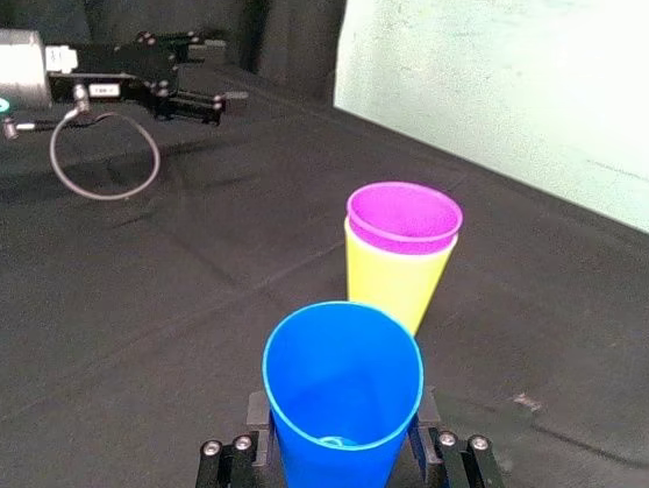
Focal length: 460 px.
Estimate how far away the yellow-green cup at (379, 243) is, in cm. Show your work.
Actual size ≈ 6.1 cm
Edge pixels: (344, 228), (443, 271)
Size in pixels = sqrt((443 - 344)^2 + (271 - 228)^2) = 108 px
Depth = focal length * actual size / size in pixels = 460 * 6.1 / 108 = 26.0 cm
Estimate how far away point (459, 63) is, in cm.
79.0
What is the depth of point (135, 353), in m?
0.285
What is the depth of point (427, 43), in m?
0.826
